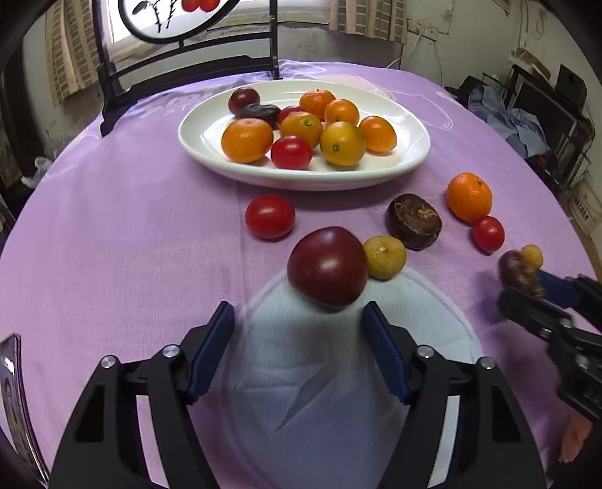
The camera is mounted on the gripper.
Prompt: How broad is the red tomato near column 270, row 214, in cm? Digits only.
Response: 3.0

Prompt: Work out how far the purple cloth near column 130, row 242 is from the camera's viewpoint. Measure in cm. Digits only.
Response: 14.6

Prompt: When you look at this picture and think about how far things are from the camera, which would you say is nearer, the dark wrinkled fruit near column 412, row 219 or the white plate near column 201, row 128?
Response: dark wrinkled fruit

